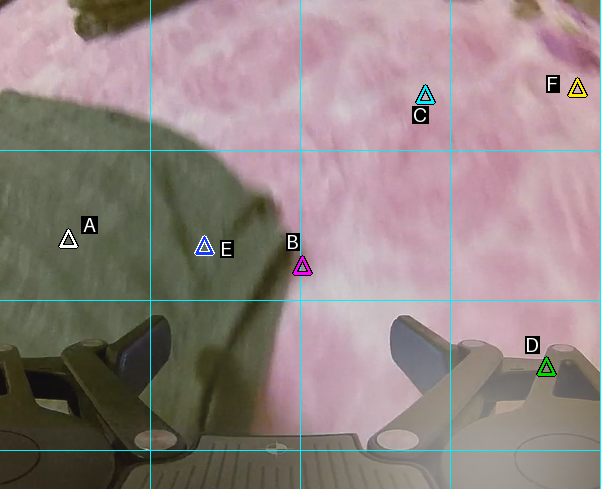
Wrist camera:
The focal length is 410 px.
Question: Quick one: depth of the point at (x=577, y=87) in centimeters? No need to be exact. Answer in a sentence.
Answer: The depth of the point at (x=577, y=87) is 23 cm.

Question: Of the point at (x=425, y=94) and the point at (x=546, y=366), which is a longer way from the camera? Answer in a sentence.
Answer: Seen from the camera, of the point at (x=425, y=94) and the point at (x=546, y=366) the further one is the point at (x=425, y=94).

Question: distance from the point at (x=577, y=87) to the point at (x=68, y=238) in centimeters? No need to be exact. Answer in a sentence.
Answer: The distance of the point at (x=577, y=87) from the point at (x=68, y=238) is about 37 cm.

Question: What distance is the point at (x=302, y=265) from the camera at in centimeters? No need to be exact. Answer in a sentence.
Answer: The point at (x=302, y=265) lies at roughly 21 cm from the camera.

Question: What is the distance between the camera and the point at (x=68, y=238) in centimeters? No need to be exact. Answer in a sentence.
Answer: The point at (x=68, y=238) has a depth from the camera of 24 cm.

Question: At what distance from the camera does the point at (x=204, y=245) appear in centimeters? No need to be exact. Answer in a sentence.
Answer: The image puts the point at (x=204, y=245) at a depth of 21 cm.

